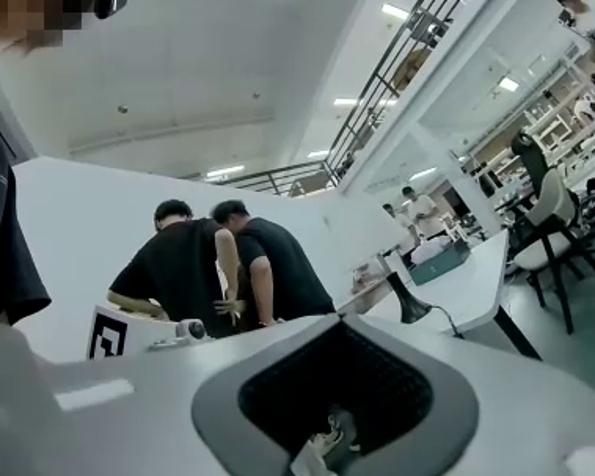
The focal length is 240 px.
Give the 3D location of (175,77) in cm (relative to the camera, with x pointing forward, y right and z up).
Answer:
(406.8, -265.8, 310.7)

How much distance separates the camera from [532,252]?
3.239 feet

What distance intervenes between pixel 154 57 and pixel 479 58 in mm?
5541

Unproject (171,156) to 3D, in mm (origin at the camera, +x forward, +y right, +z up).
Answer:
(5928, -3410, 2042)

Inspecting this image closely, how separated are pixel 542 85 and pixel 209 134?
6749mm

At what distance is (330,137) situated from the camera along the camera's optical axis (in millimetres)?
7375

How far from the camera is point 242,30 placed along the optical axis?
352.9 cm

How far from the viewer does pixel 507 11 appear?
1201mm

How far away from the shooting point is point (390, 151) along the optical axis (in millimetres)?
3547

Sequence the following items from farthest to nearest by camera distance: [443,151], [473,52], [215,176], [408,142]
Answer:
[215,176] → [408,142] → [443,151] → [473,52]

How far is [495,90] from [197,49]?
5.71 metres

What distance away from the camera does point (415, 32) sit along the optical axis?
2420 millimetres

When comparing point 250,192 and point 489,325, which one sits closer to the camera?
point 489,325

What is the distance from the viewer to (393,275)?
23.37 inches

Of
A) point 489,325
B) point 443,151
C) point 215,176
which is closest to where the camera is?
point 489,325

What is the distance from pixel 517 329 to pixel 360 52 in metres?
6.17

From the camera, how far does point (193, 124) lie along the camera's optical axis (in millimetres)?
5242

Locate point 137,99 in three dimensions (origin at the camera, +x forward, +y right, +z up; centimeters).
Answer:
(420.1, -353.4, 271.7)

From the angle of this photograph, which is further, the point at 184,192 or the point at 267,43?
the point at 267,43

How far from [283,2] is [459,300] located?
5.13 meters

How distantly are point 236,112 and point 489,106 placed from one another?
229.10 inches

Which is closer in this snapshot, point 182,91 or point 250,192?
point 250,192

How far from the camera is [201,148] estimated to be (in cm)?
609.9
